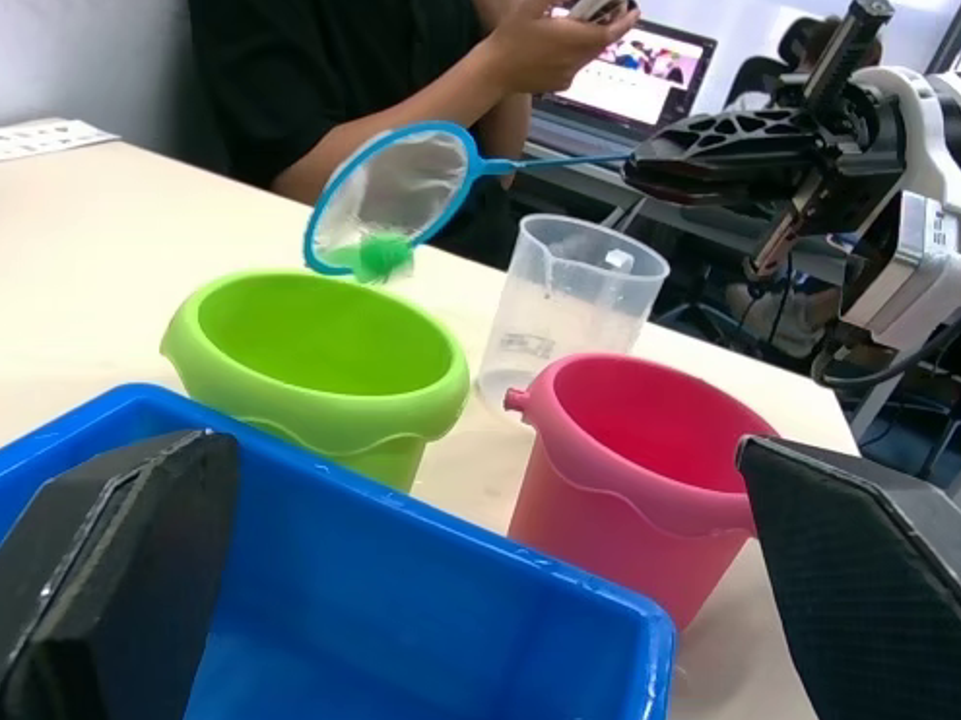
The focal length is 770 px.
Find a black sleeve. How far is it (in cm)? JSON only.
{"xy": [268, 76], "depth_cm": 84.0}
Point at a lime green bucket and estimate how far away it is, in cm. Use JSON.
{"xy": [334, 365], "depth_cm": 37.3}
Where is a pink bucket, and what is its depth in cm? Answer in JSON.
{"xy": [631, 497], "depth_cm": 28.4}
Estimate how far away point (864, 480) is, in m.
0.074
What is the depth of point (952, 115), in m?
0.311
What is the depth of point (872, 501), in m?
0.071
